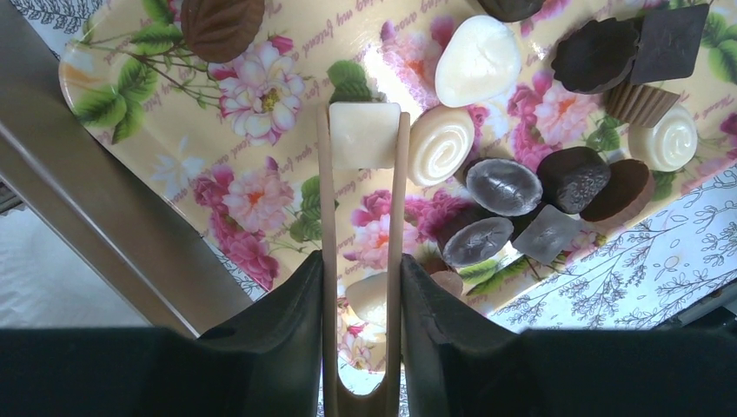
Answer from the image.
Where is the flower-patterned tray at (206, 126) left-right relative to the gripper fingers, and how far?
Something like 2.7in to the left.
Say whether the chocolate at (574, 173) is left of the gripper. Reply YES or NO.
NO
What forward advance puts the fingertips level with the flower-patterned tray?
1.9in more.
Still short of the chocolate at (574, 173) after the jaws advance 3.9in straight ahead? Reply YES or NO.
NO
